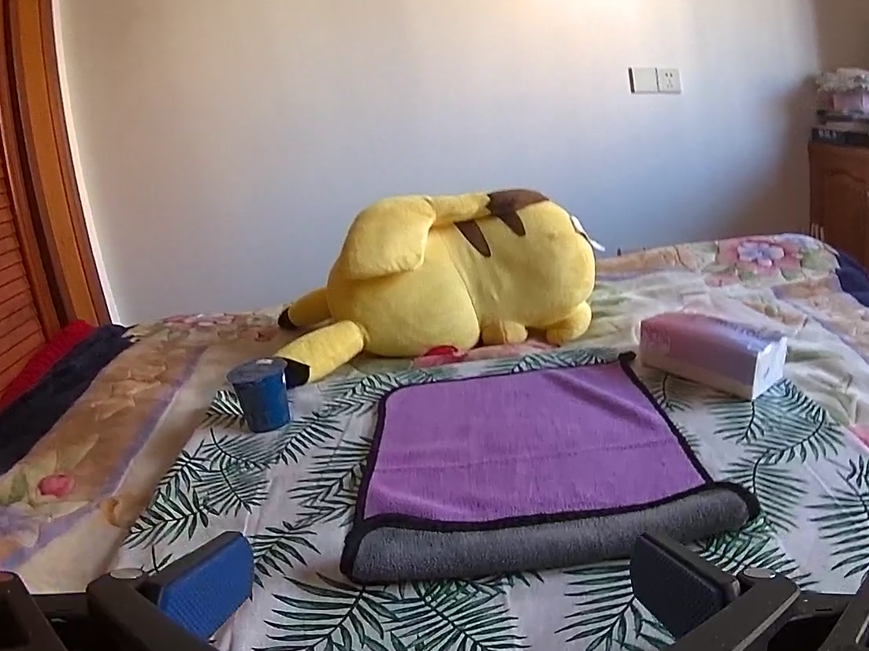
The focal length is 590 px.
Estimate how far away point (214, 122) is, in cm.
156.0
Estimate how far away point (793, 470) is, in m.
0.432
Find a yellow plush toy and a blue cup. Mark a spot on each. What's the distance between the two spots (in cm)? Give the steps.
Yellow plush toy: pixel (429, 273), depth ≈ 76.3 cm
Blue cup: pixel (258, 383), depth ≈ 58.5 cm
Difference across the image ≈ 22.8 cm
Depth difference = 76.3 - 58.5 = 17.8 cm
Total distance = √(difference across the image² + depth difference²) = √(22.8² + 17.8²) = 28.9 cm
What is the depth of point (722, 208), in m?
1.703
